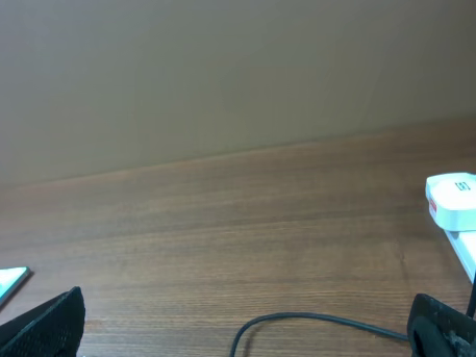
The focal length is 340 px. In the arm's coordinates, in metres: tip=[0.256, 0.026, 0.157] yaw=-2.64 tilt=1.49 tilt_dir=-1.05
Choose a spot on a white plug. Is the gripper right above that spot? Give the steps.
White plug: at (456, 194)
Where the gripper would land: below the picture
Offset right in the picture ≈ 0.164 m
Offset up in the picture ≈ 0.191 m
Picture right, in the arm's axes = (cos(yaw), sin(yaw)) = (cos(-2.64), sin(-2.64)) = (-0.877, -0.481)
Picture up, in the arm's axes = (-sin(yaw), cos(yaw)) = (0.481, -0.877)
Move = offset right * picture right + offset up * picture up = 0.164 * (-0.877, -0.481) + 0.191 * (0.481, -0.877) = (-0.052, -0.246) m
Target = tip + move = (0.256, 0.026) + (-0.052, -0.246) = (0.204, -0.220) m
Length of the move = sqrt((-0.052)^2 + (-0.246)^2) = 0.251 m
Lined up (within 0.02 m)? 0.251 >= 0.02, so no
